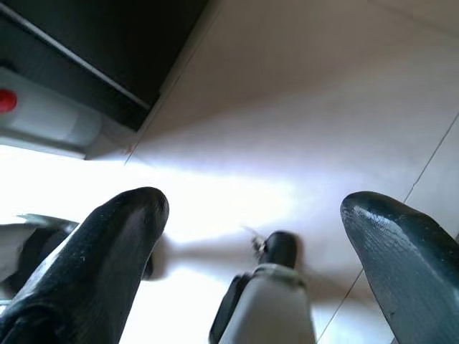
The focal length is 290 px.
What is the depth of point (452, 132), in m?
0.563
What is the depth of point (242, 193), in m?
0.628
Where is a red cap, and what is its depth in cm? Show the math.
Position in the image: (8, 98)
Edges: (8, 90), (8, 111)
Apparent size = 111 − 90 = 21 px
True size ≈ 3.5 cm
Distance = focal length × true size / apparent size = 290 × 3.5 / 21 = 48.3 cm
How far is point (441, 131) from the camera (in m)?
0.567
